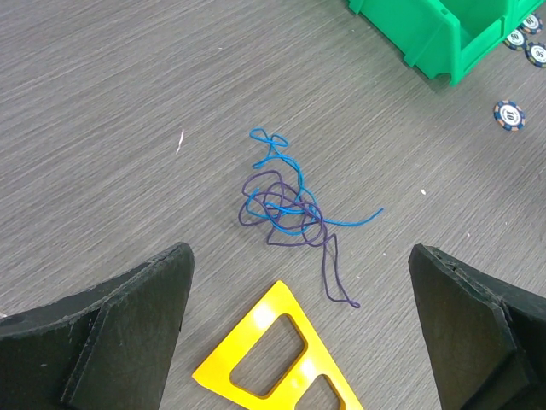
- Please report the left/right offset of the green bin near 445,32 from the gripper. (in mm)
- Something like 135 mm to the right.
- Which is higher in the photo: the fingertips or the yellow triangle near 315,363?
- The fingertips are higher in the photo.
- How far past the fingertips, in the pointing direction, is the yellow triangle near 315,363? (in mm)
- About 9 mm, forward only.
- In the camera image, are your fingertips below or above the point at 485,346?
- In the camera image, the fingertips are above the point at 485,346.
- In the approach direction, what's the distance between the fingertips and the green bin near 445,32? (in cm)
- Roughly 28 cm ahead of the tips.
